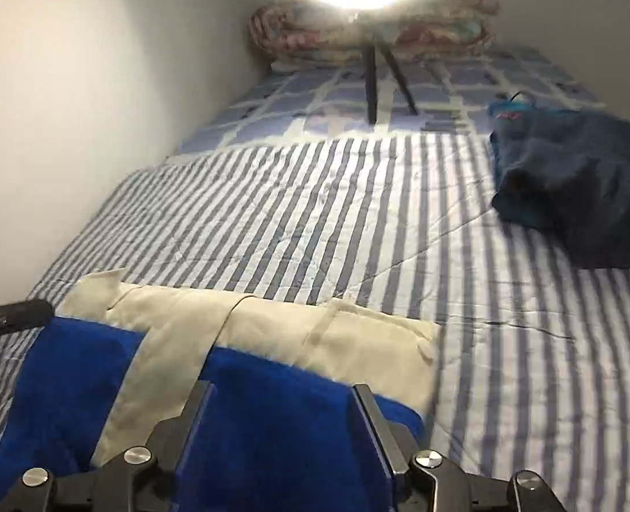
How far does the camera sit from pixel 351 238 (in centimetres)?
34.5

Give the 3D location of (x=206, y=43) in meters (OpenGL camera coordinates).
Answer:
(-0.283, 0.608, -0.843)

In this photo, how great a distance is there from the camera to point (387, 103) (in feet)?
2.069

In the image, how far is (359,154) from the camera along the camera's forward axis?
0.470 m

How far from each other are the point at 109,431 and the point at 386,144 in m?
0.462

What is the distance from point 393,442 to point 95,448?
0.195m

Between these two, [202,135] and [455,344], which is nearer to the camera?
[455,344]

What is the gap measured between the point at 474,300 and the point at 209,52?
946 millimetres

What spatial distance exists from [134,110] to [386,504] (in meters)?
0.761

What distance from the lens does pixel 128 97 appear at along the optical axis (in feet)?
1.972

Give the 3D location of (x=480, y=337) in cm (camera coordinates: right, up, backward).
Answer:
(12.2, -5.6, -23.6)

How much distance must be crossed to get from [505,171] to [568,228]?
83 mm

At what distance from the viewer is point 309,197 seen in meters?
0.413

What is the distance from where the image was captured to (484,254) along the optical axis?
293mm

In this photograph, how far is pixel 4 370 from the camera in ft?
0.985

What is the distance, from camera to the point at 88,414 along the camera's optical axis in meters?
0.182

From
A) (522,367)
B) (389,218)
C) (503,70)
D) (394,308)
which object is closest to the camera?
(522,367)

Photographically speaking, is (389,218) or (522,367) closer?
(522,367)

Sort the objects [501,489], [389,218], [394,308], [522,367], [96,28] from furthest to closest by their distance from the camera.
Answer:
[96,28]
[389,218]
[394,308]
[522,367]
[501,489]

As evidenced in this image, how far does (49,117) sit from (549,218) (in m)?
0.695

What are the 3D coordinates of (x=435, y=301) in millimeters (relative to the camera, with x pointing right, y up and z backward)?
(96, -34, -271)

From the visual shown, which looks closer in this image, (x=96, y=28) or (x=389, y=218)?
(x=389, y=218)

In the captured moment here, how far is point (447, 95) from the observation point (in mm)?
620
